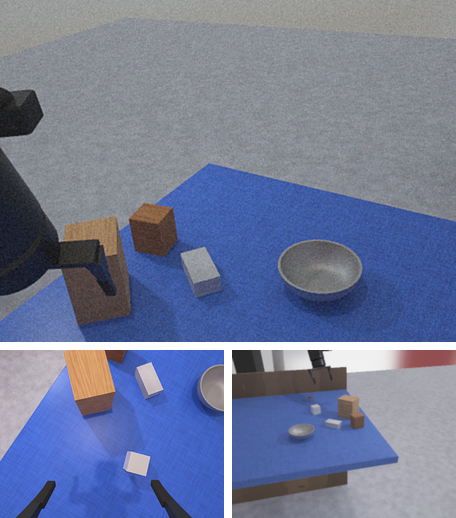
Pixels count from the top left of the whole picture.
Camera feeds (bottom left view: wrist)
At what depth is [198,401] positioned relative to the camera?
0.30m

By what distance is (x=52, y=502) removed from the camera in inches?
9.85

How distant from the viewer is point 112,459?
10.66 inches

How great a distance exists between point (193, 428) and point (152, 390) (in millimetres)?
123

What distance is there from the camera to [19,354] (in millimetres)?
1134

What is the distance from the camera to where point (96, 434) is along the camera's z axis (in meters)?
0.27

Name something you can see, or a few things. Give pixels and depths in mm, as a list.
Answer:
- bowl (221,388): 308 mm
- block (136,463): 239 mm

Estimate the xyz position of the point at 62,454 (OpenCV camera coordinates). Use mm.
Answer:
(-99, 41, 262)

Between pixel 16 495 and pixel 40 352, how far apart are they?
4.330 ft

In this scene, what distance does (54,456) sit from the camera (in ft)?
0.85

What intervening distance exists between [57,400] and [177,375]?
10.58 inches

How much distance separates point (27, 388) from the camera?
3.633 feet

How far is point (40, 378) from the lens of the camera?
1.13 m

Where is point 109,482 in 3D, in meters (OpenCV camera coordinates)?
(-0.006, 0.098, 0.265)

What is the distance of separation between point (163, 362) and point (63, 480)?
332 millimetres
